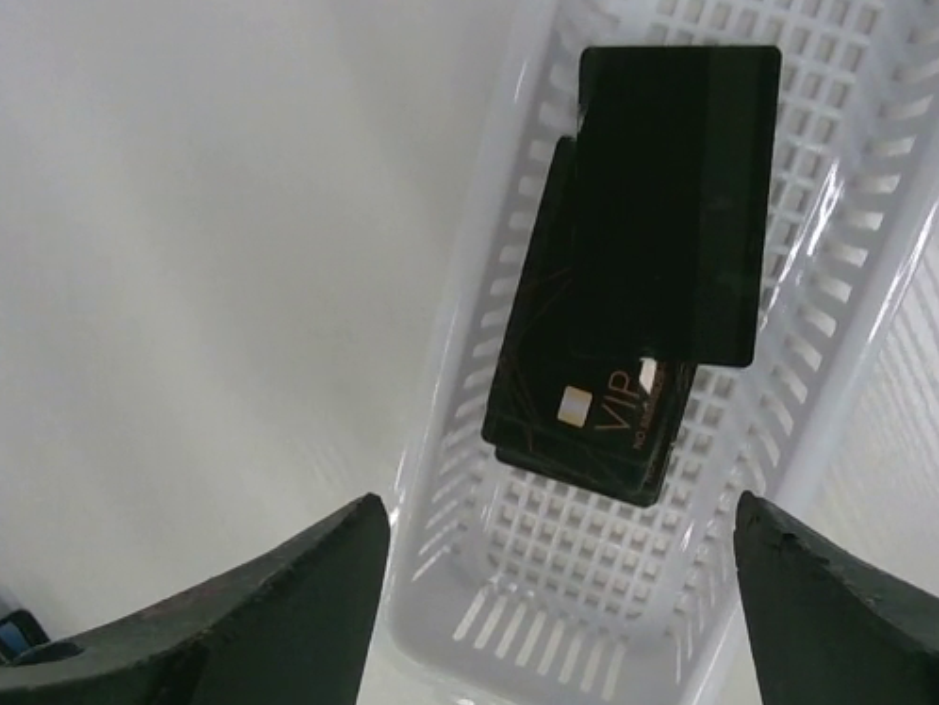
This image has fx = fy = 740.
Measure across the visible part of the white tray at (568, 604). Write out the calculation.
True span ≈ 13.1 cm
Opposite edges: (468, 205), (863, 374)
Span in pixels = √((863 − 468)² + (374 − 205)²) = 430 px
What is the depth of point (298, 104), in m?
0.232
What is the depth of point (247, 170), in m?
0.241
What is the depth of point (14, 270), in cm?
26.7
